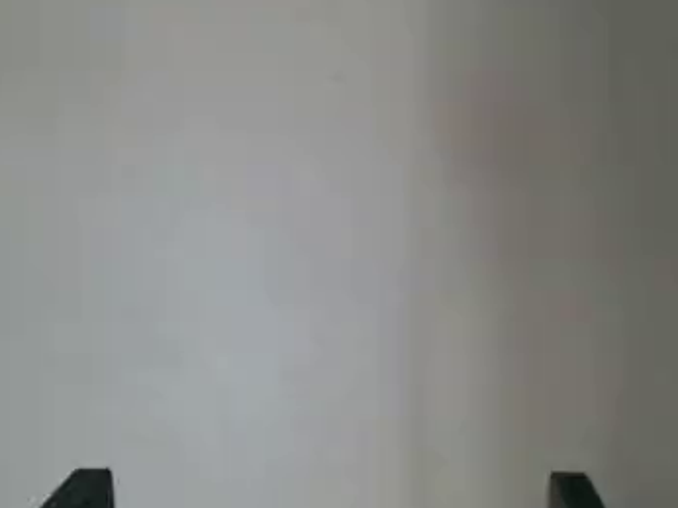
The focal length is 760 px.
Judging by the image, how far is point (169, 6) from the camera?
0.554m

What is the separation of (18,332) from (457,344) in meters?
0.340

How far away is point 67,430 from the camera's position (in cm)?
61.4

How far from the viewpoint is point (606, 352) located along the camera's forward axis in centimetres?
58.0

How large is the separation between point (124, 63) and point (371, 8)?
18.5cm

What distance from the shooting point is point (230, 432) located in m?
0.607

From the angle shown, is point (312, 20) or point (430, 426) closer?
point (312, 20)

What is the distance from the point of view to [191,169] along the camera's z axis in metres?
0.573

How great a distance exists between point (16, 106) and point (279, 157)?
0.198m

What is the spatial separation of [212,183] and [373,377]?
0.633ft

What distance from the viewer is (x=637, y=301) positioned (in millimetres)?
572

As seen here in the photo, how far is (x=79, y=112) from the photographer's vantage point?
57.0cm

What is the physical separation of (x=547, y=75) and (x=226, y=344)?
12.43 inches

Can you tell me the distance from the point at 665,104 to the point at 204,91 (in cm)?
34.0

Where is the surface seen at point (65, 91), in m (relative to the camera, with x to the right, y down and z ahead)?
(-0.201, -0.120, 0.568)

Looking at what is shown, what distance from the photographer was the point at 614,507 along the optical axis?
601 millimetres

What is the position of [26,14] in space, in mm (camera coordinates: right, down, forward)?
(-227, -175, 560)

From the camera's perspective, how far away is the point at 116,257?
0.587 meters

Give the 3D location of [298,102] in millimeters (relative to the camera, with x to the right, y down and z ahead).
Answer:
(-29, -111, 561)

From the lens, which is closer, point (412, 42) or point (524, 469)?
point (412, 42)

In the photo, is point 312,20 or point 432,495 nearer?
point 312,20
